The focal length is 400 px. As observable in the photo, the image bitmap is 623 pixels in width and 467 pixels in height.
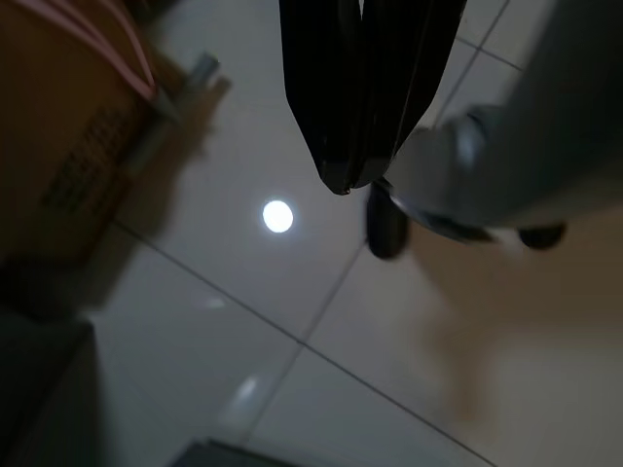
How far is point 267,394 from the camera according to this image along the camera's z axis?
2.124 feet

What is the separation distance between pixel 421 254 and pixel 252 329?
0.299 metres

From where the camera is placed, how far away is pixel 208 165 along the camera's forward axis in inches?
24.97

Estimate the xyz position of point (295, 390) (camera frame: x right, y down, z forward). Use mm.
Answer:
(-27, 263, 640)

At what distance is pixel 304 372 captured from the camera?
64.3 centimetres

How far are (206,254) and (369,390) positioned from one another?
1.125 feet

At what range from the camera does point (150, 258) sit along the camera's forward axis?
0.641m

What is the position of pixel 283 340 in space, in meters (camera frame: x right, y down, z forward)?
(-0.047, 0.185, 0.656)

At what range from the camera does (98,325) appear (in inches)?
25.90

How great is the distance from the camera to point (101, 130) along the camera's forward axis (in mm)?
514

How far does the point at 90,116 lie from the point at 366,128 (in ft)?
1.672

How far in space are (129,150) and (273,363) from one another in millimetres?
405

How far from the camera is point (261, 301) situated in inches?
25.53

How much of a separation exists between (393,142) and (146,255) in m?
0.632

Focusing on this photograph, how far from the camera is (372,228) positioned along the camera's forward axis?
616mm

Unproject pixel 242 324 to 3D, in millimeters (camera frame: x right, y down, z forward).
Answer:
(-113, 157, 649)

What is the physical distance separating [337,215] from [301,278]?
123mm

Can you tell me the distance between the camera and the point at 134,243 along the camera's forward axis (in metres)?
0.636
